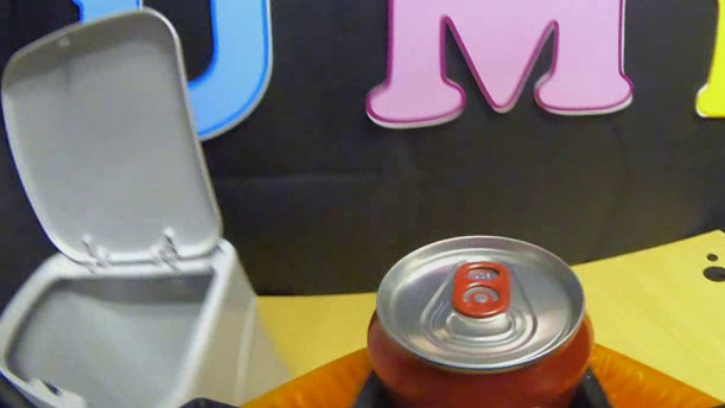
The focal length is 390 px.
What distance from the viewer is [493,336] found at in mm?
89

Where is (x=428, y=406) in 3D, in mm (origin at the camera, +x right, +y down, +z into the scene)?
(14, 66, 94)

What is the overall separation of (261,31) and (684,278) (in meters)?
0.783

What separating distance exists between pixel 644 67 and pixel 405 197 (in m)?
0.398

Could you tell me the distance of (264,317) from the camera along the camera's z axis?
61.8 cm

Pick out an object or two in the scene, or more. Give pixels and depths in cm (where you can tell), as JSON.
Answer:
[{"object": "garbage bin", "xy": [118, 338]}, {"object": "pop can", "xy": [482, 362], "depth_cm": 8.3}]

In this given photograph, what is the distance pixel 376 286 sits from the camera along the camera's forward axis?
619 millimetres

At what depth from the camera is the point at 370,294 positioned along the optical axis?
2.079 feet

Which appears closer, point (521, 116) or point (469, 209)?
point (521, 116)

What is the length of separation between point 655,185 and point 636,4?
34.3 cm

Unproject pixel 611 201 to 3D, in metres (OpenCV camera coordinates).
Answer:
(0.389, 0.001, 0.506)

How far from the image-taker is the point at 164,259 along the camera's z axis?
29.5 cm

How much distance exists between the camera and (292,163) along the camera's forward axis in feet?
1.592

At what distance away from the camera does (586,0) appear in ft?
1.122

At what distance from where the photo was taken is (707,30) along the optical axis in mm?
332

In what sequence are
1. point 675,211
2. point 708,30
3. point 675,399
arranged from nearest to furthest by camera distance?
1. point 675,399
2. point 708,30
3. point 675,211

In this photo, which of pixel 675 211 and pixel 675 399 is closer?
pixel 675 399

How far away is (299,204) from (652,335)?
0.548m
